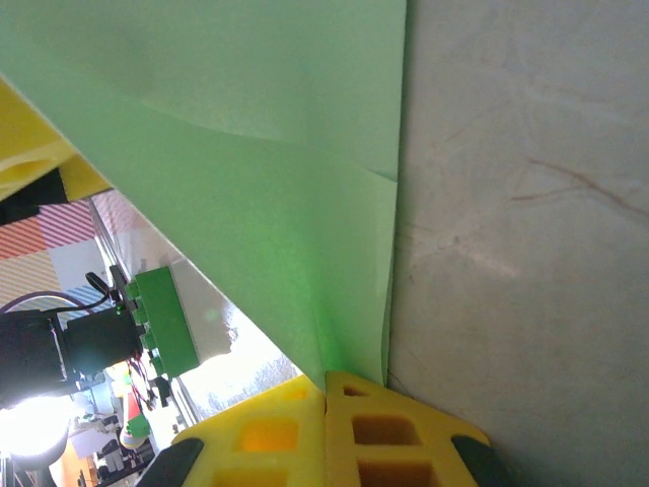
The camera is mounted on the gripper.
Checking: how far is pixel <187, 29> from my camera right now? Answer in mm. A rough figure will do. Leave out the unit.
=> 70
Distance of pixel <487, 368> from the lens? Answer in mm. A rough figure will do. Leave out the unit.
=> 60
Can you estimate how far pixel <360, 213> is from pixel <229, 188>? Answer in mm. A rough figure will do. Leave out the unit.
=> 26
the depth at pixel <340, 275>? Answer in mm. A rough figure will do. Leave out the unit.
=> 76
